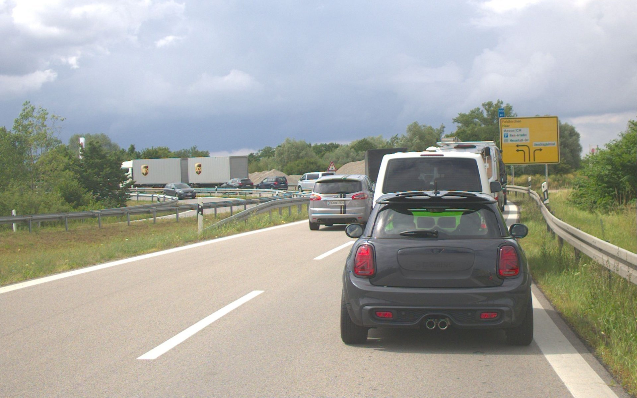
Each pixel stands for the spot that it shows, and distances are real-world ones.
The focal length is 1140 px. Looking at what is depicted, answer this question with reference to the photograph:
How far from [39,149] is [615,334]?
7270cm

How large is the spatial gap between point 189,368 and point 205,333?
1974 mm

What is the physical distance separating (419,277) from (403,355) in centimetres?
69

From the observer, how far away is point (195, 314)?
1297 centimetres

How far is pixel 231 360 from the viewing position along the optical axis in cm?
966

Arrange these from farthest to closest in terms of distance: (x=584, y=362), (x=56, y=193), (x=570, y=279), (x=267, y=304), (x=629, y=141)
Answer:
1. (x=56, y=193)
2. (x=629, y=141)
3. (x=570, y=279)
4. (x=267, y=304)
5. (x=584, y=362)

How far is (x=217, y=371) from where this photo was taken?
9.05 meters

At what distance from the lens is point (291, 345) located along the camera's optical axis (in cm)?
1060

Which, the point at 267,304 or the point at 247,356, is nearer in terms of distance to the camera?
the point at 247,356

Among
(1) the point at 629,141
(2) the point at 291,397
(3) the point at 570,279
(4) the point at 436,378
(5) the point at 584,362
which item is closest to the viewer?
(2) the point at 291,397

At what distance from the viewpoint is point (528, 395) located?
26.8 ft

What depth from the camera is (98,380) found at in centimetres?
872

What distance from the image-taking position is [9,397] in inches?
316

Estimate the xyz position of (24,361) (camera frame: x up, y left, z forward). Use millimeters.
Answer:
(-1409, 2486, 9676)

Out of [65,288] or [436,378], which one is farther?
[65,288]

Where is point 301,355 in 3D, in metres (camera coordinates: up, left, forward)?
(-1.39, 0.13, 9.95)

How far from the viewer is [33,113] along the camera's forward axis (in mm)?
78988

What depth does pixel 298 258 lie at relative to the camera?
21760 mm

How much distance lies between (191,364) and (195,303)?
4593 mm

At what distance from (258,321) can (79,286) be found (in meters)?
5.04

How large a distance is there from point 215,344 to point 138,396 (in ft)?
8.21

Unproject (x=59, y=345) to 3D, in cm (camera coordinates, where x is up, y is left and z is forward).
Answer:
(-141, 242, 1069)

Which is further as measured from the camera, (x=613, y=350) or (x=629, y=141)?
(x=629, y=141)
